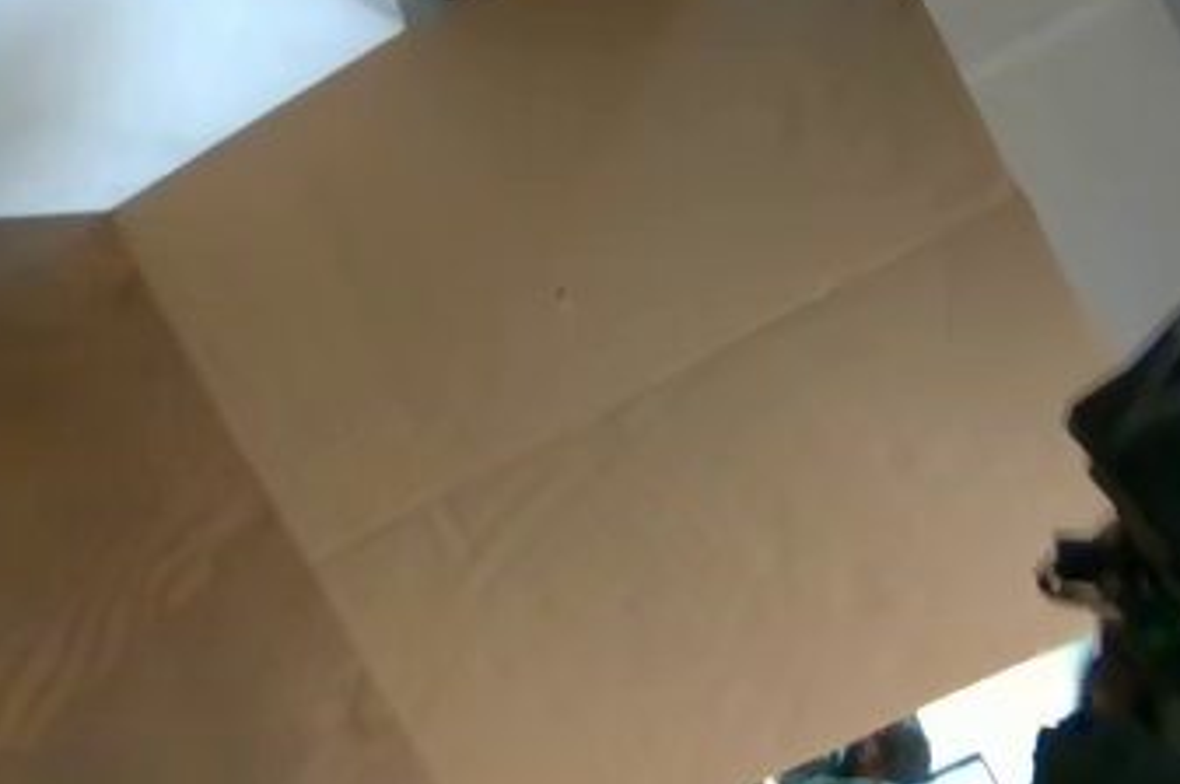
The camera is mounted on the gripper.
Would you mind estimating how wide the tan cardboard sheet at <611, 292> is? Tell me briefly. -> Best guess: 0.752 m.
